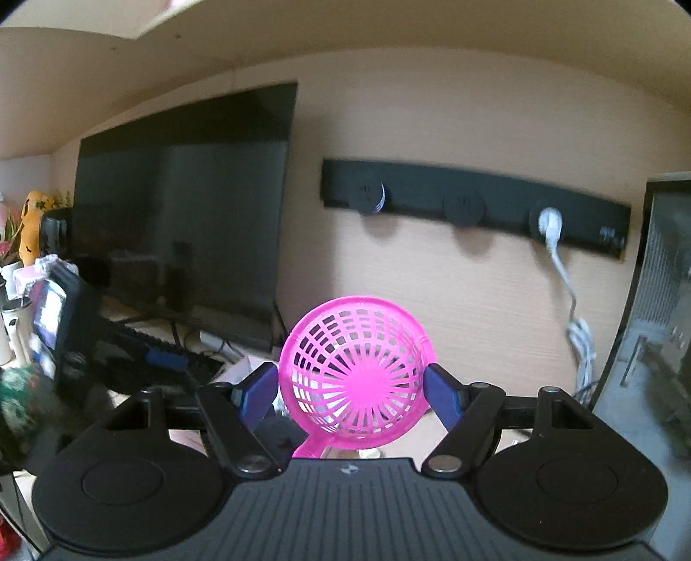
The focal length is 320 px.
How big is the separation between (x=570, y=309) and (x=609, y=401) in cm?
15.8

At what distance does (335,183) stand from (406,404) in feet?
1.416

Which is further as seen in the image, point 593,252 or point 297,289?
point 297,289

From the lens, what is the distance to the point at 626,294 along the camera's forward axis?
36.1cm

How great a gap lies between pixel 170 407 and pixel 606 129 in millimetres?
566

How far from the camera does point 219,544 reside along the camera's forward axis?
0.033m

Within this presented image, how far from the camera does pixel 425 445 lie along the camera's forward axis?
0.414m

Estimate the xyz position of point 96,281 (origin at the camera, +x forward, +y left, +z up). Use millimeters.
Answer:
(638, 621, 5)

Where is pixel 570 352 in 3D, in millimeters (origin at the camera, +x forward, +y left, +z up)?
(421, -359, -112)

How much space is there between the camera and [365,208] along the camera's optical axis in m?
0.468

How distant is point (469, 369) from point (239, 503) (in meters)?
0.516

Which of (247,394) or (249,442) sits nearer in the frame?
(249,442)

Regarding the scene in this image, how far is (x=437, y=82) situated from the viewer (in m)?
0.415

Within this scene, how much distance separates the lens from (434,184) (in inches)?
17.43

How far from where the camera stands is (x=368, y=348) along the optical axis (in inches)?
5.35

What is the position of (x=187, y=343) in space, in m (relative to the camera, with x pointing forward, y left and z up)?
(0.621, 0.335, -0.131)

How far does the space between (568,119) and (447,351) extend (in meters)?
0.418

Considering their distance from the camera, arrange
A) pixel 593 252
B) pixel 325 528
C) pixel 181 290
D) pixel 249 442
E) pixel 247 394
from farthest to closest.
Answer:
pixel 181 290 > pixel 593 252 > pixel 247 394 > pixel 249 442 > pixel 325 528

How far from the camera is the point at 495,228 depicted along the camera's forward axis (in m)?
0.437

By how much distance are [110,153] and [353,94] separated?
1.848 ft

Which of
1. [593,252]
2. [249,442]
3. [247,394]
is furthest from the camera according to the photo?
[593,252]

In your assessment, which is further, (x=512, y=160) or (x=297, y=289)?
(x=297, y=289)

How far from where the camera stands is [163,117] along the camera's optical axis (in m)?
0.496
